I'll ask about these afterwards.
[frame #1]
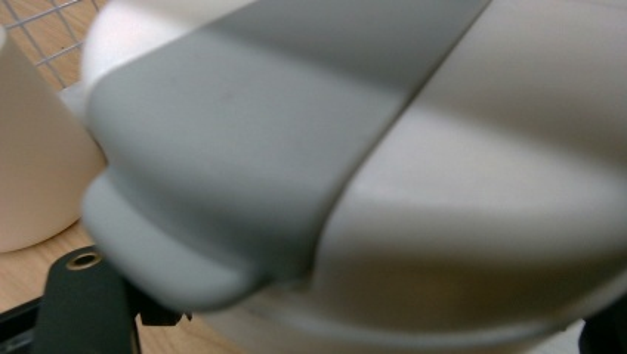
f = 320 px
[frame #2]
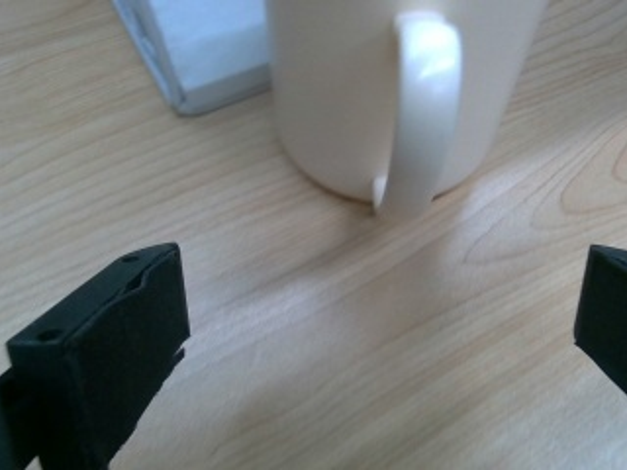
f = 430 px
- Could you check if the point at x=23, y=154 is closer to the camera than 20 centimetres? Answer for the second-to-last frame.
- Yes.
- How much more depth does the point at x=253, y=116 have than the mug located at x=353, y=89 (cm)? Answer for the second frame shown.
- 6.6 centimetres.
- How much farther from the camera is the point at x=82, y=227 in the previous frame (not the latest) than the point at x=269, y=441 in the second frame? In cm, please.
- 6.4 centimetres.
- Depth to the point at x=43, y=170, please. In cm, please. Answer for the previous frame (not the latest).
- 15.4 centimetres.
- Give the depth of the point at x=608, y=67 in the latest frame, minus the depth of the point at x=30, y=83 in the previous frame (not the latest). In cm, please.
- 5.1 centimetres.
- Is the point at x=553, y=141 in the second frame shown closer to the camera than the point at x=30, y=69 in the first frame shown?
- No.
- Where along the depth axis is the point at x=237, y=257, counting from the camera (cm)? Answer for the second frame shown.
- 14.7 centimetres.
